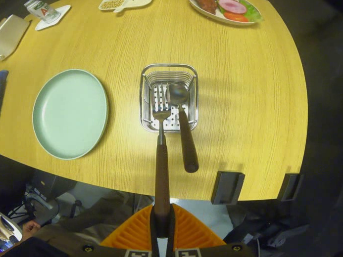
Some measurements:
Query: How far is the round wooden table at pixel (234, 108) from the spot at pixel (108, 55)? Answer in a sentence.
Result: The distance is about 308 mm.
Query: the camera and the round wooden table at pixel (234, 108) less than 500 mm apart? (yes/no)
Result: Yes
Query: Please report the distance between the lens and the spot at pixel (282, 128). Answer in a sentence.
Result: The depth is 302 mm.
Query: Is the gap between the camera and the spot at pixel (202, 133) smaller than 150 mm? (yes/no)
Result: No
